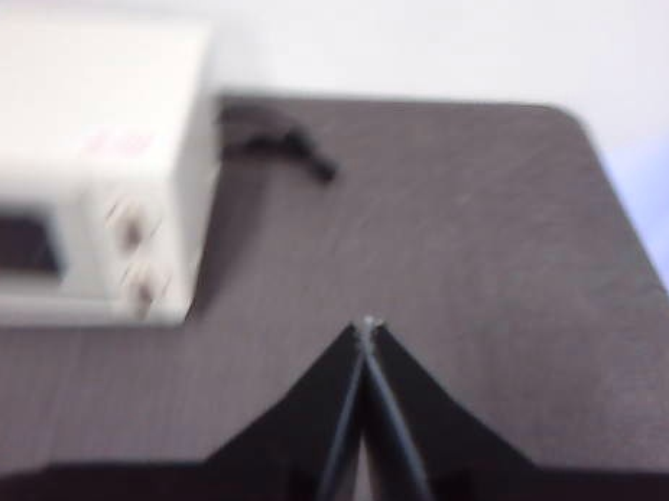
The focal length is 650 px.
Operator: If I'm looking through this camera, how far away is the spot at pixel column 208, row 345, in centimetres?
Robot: Somewhere near 63.8 centimetres.
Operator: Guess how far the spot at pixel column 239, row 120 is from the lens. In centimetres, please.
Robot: About 87.4 centimetres from the camera.
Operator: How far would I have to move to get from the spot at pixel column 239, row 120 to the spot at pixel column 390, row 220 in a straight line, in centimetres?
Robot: Straight line: 25.9 centimetres.
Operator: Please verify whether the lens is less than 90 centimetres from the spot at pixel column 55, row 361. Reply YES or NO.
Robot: YES
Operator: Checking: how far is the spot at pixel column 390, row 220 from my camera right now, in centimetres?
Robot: Its depth is about 77.5 centimetres.
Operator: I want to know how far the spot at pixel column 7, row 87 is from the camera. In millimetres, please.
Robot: Looks like 542 millimetres.
